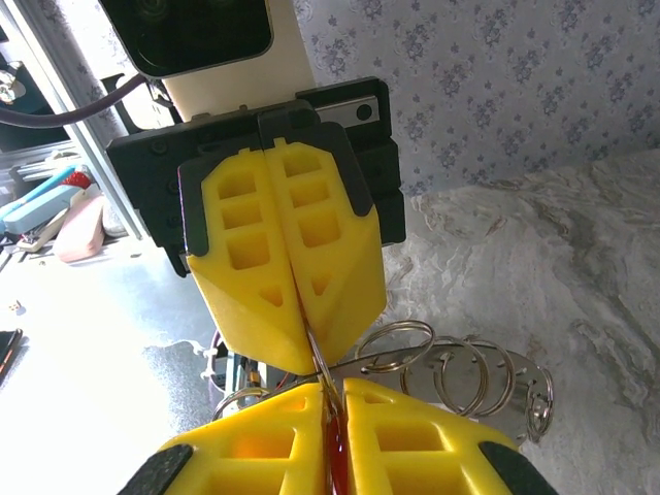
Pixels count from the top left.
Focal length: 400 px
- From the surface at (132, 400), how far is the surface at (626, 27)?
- Best guess: 85.6 centimeters.
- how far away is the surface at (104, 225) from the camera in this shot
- It's 70.8 centimeters away.
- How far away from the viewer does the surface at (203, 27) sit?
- Maybe 11.8 centimeters.
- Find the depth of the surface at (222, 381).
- 46.2 centimeters or so.
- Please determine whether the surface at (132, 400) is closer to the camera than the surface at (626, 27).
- Yes.
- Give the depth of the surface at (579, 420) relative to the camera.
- Approximately 37.0 centimeters.
